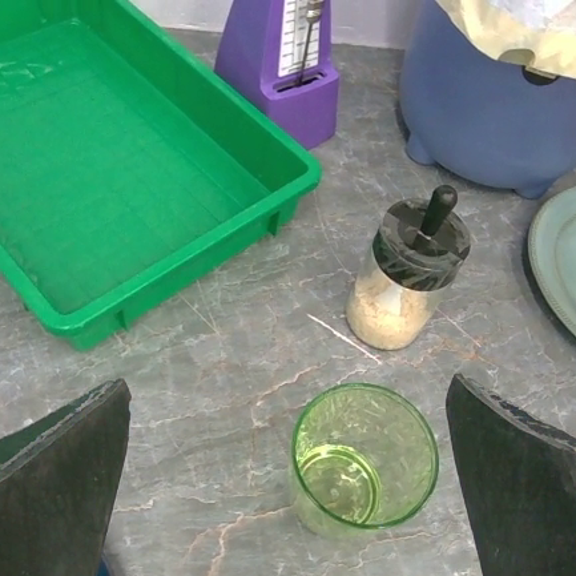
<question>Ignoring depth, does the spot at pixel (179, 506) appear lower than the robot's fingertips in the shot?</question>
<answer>Yes.</answer>
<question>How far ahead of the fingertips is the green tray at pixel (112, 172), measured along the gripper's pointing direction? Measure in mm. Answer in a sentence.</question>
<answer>That'd be 344 millimetres.</answer>
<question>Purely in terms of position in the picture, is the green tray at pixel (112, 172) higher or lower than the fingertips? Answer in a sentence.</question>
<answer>In the picture, the green tray at pixel (112, 172) appears higher than the fingertips.</answer>
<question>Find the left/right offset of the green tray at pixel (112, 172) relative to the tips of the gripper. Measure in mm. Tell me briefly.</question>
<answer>Something like 159 millimetres to the left.</answer>
